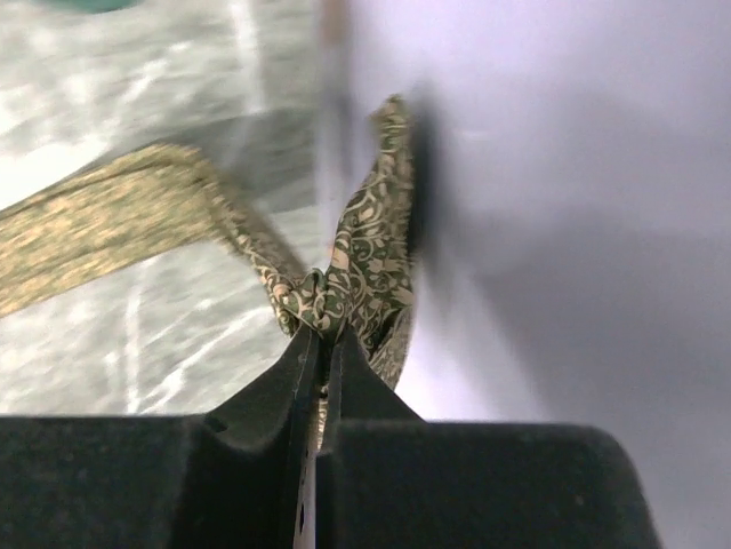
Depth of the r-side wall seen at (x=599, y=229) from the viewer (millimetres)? 99 millimetres
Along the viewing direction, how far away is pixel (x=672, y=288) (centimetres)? 8 centimetres
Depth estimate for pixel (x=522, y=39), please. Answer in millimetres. 114 millimetres
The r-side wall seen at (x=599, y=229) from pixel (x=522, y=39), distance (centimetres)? 5 centimetres
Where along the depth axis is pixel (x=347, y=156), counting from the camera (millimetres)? 281 millimetres
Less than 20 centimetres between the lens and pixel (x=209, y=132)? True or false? false
